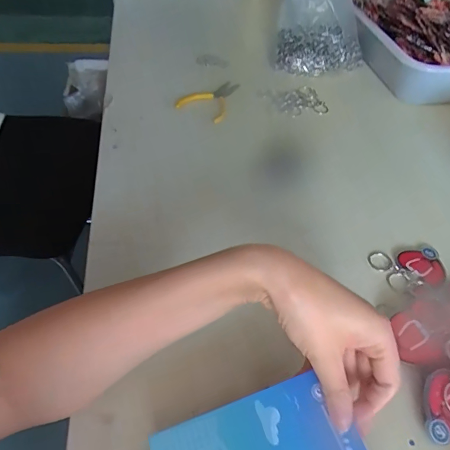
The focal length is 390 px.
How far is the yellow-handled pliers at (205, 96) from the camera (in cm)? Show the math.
Edge pixels: (178, 99), (223, 117)
True size across the line of sight ≈ 7.5 cm
Size in the image = sqrt((223 - 178)^2 + (117 - 99)^2) = 48 px
Depth = focal length * true size / size in the image = 390 * 7.5 / 48 = 60.9 cm
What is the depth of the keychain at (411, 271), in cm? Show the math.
Edge pixels: (369, 264), (439, 256)
True size across the line of sight ≈ 7.4 cm
Size in the image = sqrt((439 - 369)^2 + (264 - 256)^2) = 70 px
Depth = focal length * true size / size in the image = 390 * 7.4 / 70 = 41.2 cm
